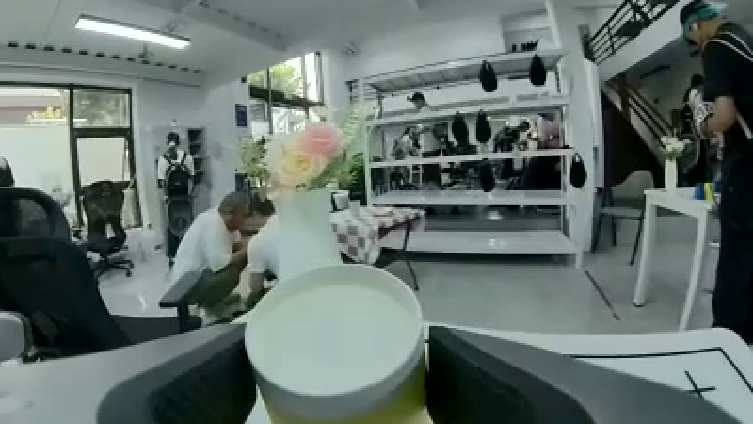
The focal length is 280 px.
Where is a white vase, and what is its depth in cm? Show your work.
Location: (307, 244)
Edges: (277, 236), (332, 231)
Span in pixels = sqrt((332 - 277)**2 + (236 - 231)**2) = 55 px
Actual span ~ 6.7 cm
Depth = focal length * actual span / span in pixels = 280 * 6.7 / 55 = 34.1 cm
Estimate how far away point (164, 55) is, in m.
3.596
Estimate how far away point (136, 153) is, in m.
3.813
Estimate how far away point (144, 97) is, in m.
3.815
